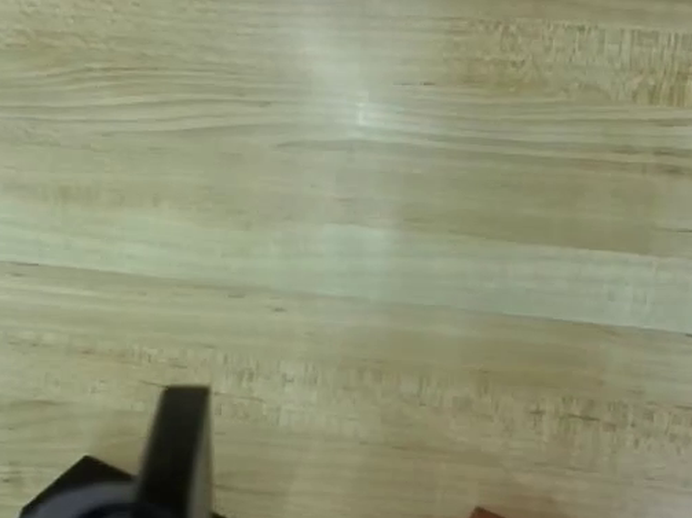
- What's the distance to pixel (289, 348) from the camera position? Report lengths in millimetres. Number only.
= 378
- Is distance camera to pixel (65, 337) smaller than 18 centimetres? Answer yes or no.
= No
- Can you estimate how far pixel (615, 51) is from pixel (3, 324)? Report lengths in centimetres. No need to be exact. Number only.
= 25
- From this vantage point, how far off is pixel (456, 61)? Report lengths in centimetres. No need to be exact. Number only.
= 37
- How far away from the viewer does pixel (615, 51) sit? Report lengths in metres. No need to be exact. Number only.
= 0.36
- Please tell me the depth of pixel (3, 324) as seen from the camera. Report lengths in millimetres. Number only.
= 387
